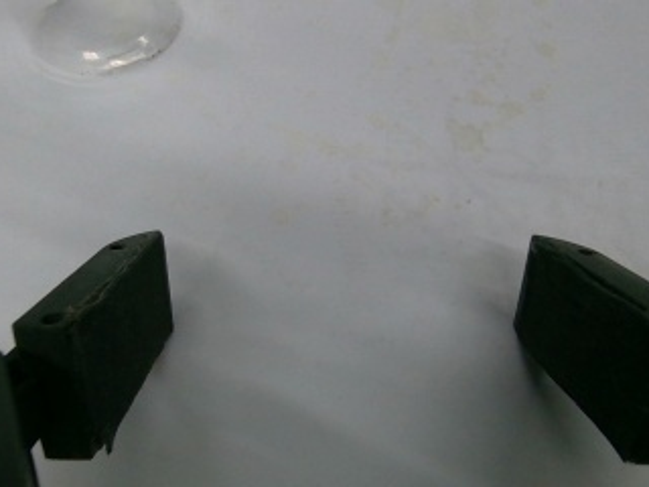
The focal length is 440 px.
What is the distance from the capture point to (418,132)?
131 mm

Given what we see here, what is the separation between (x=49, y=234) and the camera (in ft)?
0.357

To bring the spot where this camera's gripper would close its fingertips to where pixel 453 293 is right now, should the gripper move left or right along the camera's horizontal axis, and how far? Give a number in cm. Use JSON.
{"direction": "right", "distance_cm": 2.7}

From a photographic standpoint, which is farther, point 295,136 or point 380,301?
point 295,136

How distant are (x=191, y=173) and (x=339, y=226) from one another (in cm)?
4.3

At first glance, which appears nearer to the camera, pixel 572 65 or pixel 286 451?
pixel 286 451

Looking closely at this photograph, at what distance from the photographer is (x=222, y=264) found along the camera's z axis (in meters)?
0.108

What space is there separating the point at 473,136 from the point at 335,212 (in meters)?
0.049

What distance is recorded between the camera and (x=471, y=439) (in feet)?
0.307

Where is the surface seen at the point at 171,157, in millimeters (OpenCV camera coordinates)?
(-43, -24, 122)

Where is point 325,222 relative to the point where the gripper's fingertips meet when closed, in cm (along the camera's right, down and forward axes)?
(-0.4, -1.2, 0.3)

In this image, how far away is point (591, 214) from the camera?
0.399ft

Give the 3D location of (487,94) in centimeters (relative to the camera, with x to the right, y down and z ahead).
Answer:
(5.1, -4.7, 14.0)

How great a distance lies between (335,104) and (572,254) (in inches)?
3.20

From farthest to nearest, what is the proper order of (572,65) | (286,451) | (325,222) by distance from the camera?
1. (572,65)
2. (325,222)
3. (286,451)

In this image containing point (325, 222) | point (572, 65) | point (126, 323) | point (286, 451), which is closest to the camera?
point (126, 323)

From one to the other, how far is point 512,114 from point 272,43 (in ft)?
0.262

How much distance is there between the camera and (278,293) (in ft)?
0.347

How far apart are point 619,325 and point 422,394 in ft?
0.139

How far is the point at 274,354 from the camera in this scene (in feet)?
0.325

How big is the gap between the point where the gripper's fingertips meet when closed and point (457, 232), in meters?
0.032

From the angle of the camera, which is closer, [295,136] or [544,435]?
[544,435]

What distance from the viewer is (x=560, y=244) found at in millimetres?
85

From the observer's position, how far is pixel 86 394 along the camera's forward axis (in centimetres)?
5.8

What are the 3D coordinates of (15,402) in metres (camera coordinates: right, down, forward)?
(-0.038, 0.019, 0.052)

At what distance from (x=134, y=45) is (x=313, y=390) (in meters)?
0.122

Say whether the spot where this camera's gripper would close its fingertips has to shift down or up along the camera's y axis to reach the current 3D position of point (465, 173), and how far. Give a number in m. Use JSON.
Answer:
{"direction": "up", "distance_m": 0.026}
